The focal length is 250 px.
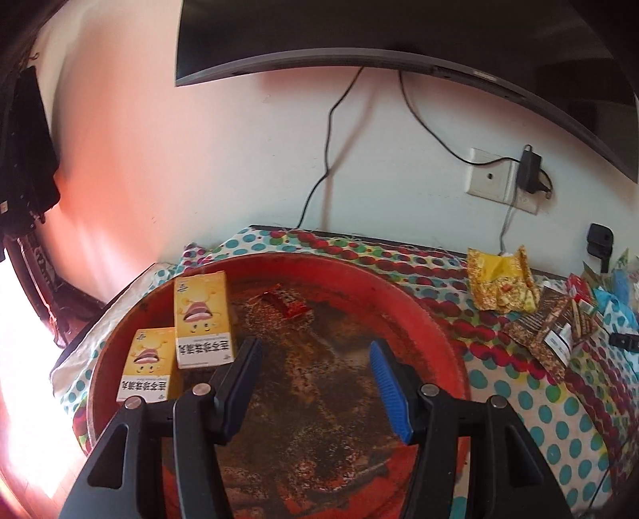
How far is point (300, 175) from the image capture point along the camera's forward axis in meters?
0.428

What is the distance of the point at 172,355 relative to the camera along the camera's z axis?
0.178 metres

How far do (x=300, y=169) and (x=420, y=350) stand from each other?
0.362 meters

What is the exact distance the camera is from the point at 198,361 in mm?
180

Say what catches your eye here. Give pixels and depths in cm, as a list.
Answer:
- round red tray (423, 315): 22.6 cm
- yellow wrapper (501, 286): 27.6 cm

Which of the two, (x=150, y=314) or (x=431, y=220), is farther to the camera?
(x=431, y=220)

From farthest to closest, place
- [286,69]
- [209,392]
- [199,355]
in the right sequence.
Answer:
1. [286,69]
2. [199,355]
3. [209,392]

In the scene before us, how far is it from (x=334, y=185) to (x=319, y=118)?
0.421 feet

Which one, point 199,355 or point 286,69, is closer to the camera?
point 199,355

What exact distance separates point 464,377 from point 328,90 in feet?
1.455

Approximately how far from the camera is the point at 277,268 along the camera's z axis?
31.3 cm

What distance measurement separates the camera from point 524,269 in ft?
0.853

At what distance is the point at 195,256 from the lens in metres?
0.482

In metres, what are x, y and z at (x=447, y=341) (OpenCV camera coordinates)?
(0.118, 0.058, 0.192)

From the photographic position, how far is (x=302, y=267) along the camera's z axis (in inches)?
12.29

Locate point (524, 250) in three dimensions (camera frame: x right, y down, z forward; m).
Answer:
(0.329, -0.040, 0.280)

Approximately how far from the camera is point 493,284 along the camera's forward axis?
28.6 cm

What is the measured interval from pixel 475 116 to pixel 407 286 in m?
0.324
